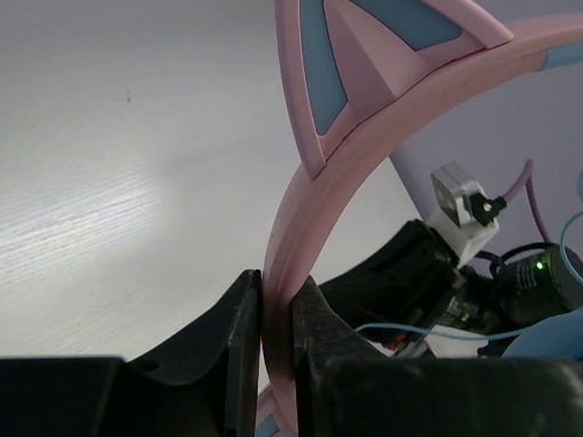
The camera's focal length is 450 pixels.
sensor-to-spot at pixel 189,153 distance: 61.7 centimeters.
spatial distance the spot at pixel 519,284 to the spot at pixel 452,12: 32.9 centimeters.
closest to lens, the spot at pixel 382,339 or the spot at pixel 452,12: The spot at pixel 452,12.
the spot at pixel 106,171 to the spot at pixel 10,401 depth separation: 50.7 centimeters.
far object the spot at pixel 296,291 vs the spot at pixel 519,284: The spot at pixel 519,284.
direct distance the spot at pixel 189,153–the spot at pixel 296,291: 52.6 centimeters.
